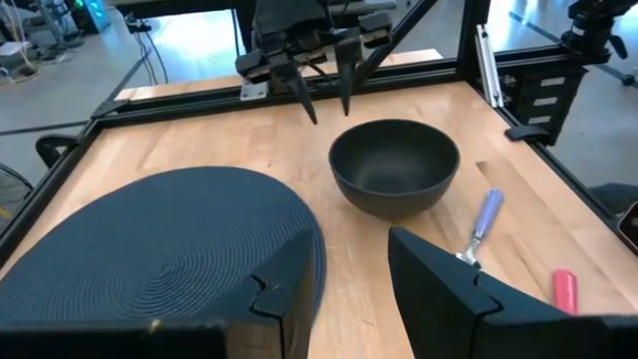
The distance from the placemat at [149, 256] to the bowl at [393, 169] is thirty-two centimetres.
The distance from the point at [433, 247] to the point at [582, 136] is two hundred twenty-two centimetres.
The distance from the point at [82, 106] to the point at [545, 12] is four hundred centimetres.
The distance from the point at [496, 252] to the point at [8, 9] is four hundred ninety-eight centimetres.
